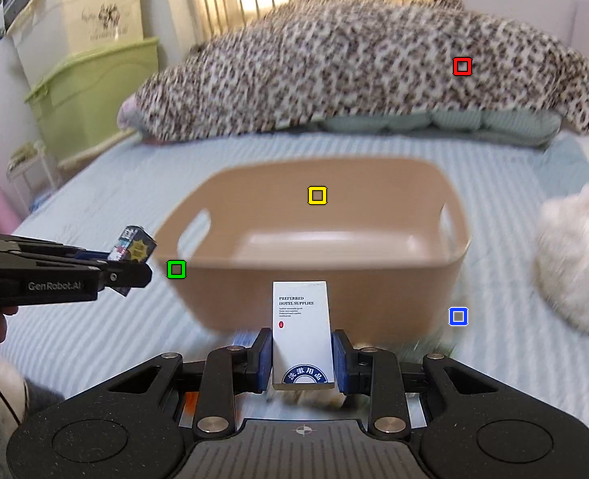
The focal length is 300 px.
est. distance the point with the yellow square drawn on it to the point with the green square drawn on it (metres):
0.216
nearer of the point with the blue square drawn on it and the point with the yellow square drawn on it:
point with the blue square drawn on it
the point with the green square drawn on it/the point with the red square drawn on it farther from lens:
point with the red square drawn on it
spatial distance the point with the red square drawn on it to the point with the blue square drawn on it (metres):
0.598
